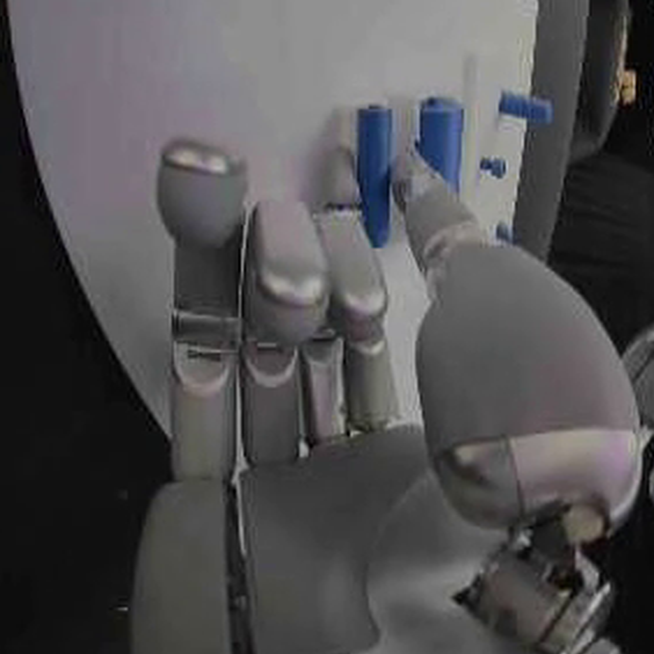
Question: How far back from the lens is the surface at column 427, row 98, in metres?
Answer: 0.145 metres

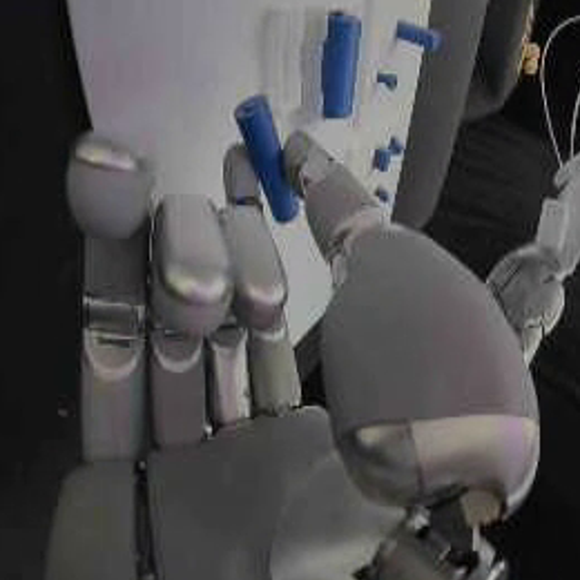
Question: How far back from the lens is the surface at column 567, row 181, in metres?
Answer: 0.269 metres

